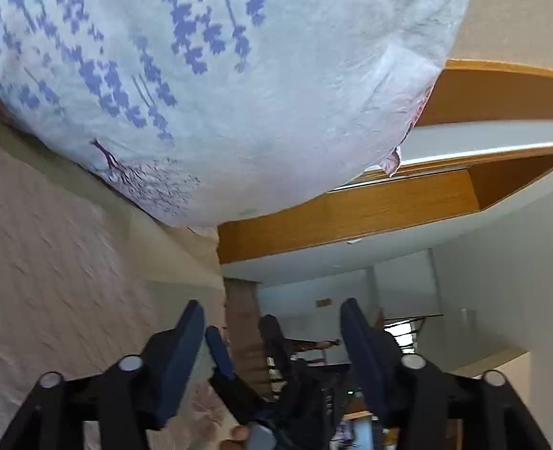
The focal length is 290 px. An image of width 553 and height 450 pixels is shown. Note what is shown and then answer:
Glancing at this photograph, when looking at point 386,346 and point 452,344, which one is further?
point 452,344

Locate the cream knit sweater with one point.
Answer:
(4,284)

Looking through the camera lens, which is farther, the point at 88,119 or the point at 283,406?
the point at 283,406

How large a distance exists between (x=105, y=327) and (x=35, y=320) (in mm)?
72

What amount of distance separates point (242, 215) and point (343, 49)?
0.671ft

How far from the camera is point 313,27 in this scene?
0.132 m

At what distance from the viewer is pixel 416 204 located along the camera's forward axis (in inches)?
61.63

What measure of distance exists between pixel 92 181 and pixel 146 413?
0.212 meters

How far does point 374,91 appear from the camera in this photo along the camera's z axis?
0.653ft

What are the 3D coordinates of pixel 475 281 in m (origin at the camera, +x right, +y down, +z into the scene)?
(2.382, 0.652, 2.863)

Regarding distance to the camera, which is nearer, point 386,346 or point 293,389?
point 386,346

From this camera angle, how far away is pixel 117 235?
24.1cm

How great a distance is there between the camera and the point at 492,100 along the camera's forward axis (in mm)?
388

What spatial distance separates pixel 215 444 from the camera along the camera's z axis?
1.053ft

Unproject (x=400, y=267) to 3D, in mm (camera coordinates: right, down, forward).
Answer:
(1903, 636, 4181)

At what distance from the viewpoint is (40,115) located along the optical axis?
12.2 centimetres

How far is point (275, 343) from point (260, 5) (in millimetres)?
225

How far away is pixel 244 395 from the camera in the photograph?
0.270 m
